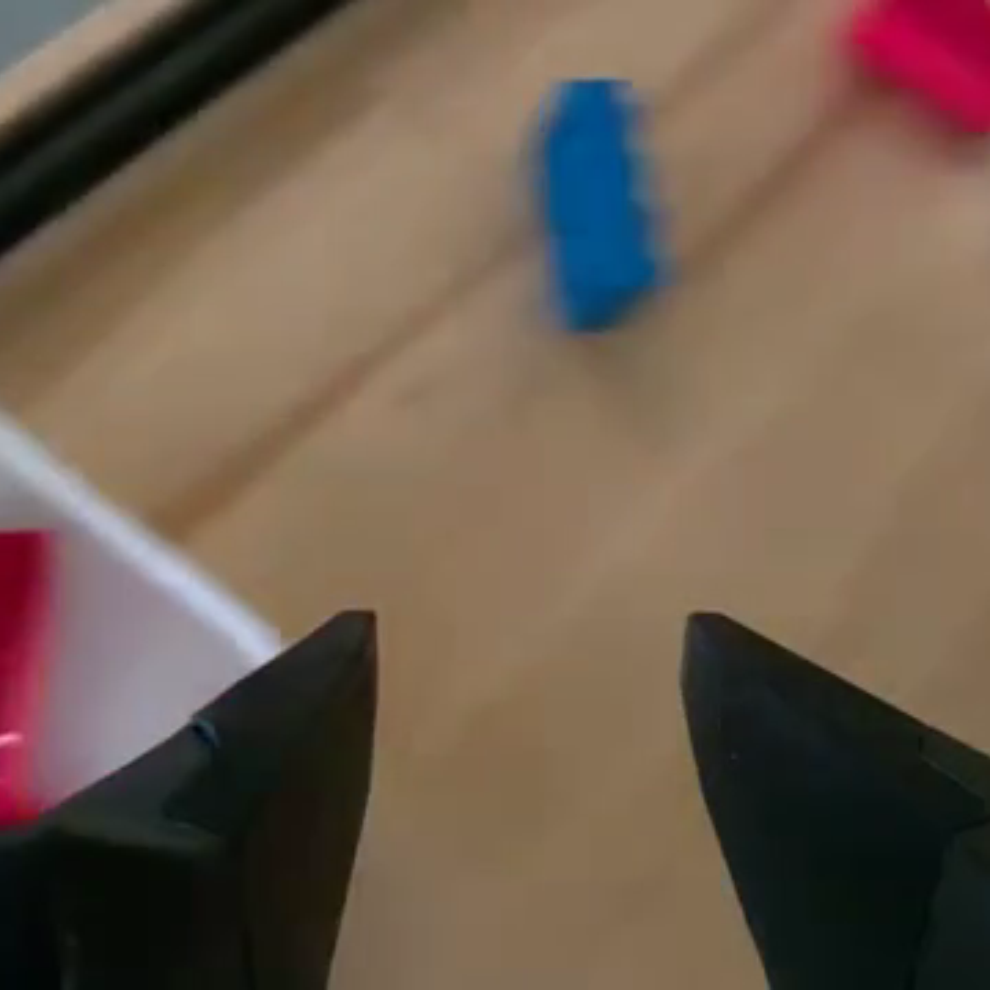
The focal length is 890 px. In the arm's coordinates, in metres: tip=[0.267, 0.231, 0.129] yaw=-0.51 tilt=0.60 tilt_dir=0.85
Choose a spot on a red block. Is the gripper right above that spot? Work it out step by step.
Red block: pixel (955, 50)
Where the gripper would land: (427, 690)
Error right in the image ≈ 0.170 m
Error up in the image ≈ 0.205 m
Image right, in the arm's axes = (cos(yaw), sin(yaw)) = (cos(-0.51), sin(-0.51)) = (0.873, -0.488)
Image up, in the arm's axes = (-sin(yaw), cos(yaw)) = (0.488, 0.873)
Move = error right × image right + error up × image up = 0.170 × (0.873, -0.488) + 0.205 × (0.488, 0.873) = (0.248, 0.096) m
Target = tip + move = (0.267, 0.231) + (0.248, 0.096) = (0.515, 0.327) m
Length of the move = √(0.248² + 0.096²) = 0.266 m
Lined up (within 0.02 m)? 0.266 ≥ 0.02, so no
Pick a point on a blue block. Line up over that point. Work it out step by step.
Blue block: pixel (600, 221)
Where the gripper would land: (427, 690)
Error right in the image ≈ 0.043 m
Error up in the image ≈ 0.126 m
Image right, in the arm's axes = (cos(yaw), sin(yaw)) = (cos(-0.51), sin(-0.51)) = (0.873, -0.488)
Image up, in the arm's axes = (-sin(yaw), cos(yaw)) = (0.488, 0.873)
Move = error right × image right + error up × image up = 0.043 × (0.873, -0.488) + 0.126 × (0.488, 0.873) = (0.099, 0.089) m
Target = tip + move = (0.267, 0.231) + (0.099, 0.089) = (0.366, 0.320) m
Length of the move = √(0.099² + 0.089²) = 0.133 m
Already lined up (within 0.02 m)? 0.133 ≥ 0.02, so no
